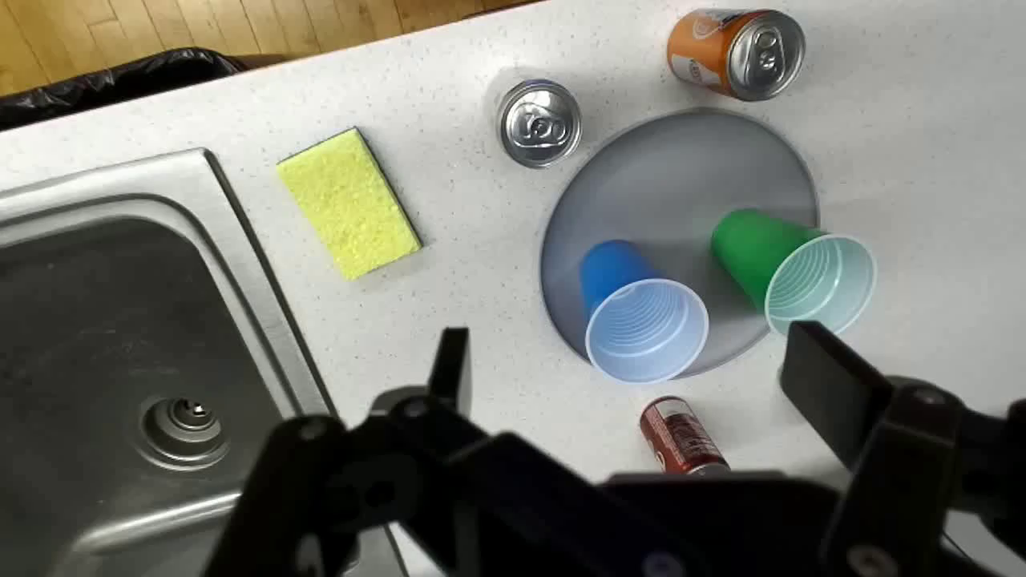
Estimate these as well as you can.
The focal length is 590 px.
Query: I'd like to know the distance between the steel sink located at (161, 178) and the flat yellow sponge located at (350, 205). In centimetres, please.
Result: It comes to 14.5 cm.
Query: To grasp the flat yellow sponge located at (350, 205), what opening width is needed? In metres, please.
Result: Looks like 0.071 m.
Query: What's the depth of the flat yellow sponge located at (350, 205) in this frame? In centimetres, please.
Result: Its depth is about 46.7 cm.
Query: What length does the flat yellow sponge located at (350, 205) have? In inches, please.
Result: That's around 4.3 in.
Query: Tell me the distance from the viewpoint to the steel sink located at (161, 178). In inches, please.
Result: Its depth is about 17.9 in.
